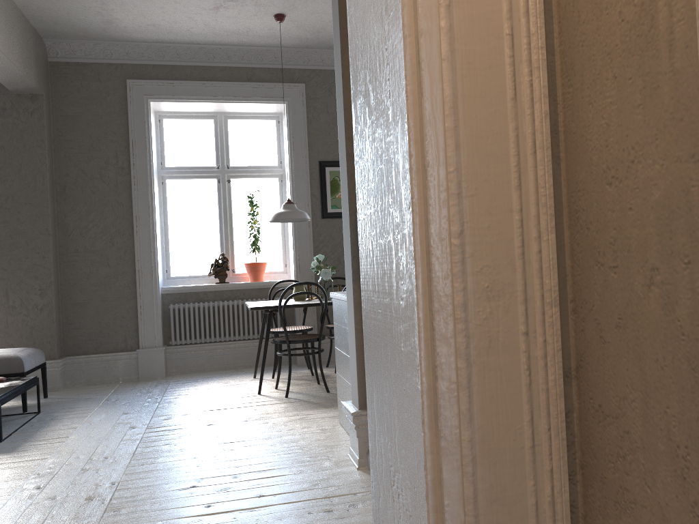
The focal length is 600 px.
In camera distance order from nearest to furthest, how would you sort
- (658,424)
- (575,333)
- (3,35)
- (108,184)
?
1. (658,424)
2. (575,333)
3. (3,35)
4. (108,184)

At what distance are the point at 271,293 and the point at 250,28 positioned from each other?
2.67m

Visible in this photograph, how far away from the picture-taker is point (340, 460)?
3.17 m

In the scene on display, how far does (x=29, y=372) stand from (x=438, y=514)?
4.94 meters

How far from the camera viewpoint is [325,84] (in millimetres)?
6480

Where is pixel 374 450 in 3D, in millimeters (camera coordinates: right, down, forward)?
(-2, 369, 1181)

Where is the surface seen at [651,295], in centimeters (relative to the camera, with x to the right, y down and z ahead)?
(35, 4, 76)

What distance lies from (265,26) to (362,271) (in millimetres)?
5081

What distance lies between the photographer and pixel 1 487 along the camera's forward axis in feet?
9.93

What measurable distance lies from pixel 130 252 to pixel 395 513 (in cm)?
553

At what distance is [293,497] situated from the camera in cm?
271

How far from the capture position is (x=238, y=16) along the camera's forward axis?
5.40m

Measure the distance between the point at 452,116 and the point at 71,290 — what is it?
586cm

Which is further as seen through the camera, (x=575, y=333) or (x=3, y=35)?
(x=3, y=35)

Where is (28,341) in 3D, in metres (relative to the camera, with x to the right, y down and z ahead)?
(-3.20, 0.73, 5.56)

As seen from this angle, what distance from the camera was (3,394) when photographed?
13.1ft

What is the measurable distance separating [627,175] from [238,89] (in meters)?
5.94

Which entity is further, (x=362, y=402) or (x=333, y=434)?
(x=333, y=434)

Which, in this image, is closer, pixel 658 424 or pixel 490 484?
pixel 658 424

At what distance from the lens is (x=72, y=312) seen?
584cm

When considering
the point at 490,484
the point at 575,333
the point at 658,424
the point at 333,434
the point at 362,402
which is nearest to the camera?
the point at 658,424

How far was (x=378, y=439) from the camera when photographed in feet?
3.75

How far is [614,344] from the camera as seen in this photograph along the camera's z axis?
839 mm
